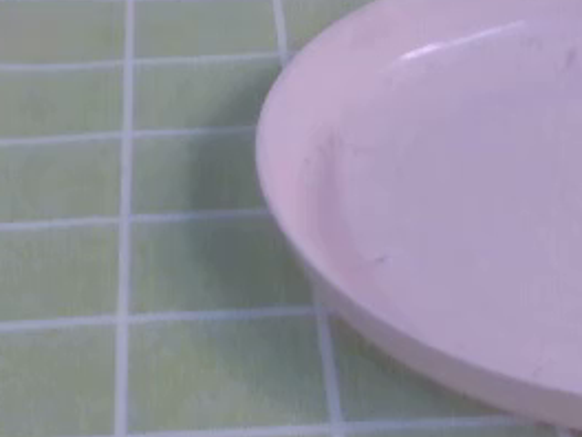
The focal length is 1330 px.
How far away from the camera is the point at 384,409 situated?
0.975 ft

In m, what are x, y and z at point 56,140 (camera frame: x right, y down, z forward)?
(-0.068, -0.023, 0.383)

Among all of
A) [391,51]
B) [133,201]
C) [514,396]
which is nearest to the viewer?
[514,396]

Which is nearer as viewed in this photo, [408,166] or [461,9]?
[408,166]

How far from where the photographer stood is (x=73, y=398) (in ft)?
0.99

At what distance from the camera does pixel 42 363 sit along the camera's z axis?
0.31 metres

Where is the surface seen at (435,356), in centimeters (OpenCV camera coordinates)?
(3.1, 3.0, 28.7)

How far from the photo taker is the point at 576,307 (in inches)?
12.63

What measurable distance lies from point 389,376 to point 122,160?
0.11 m

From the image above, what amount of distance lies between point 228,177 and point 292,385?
0.08 meters

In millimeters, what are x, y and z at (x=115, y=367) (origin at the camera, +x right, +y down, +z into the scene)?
(-41, 35, 309)

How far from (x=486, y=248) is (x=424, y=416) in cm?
5.9

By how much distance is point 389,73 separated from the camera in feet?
1.30

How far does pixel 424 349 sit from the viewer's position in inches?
11.33

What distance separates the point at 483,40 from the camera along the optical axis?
40.8 cm

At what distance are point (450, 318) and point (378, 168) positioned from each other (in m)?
0.06

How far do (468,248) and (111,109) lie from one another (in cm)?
12.0

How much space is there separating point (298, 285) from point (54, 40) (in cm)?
14.4

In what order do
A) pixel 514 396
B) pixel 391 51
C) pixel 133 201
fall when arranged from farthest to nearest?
pixel 391 51, pixel 133 201, pixel 514 396

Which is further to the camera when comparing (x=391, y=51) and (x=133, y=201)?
(x=391, y=51)

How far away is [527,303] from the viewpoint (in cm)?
32.2

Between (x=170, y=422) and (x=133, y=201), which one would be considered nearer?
(x=170, y=422)

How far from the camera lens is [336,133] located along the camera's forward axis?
0.38 m
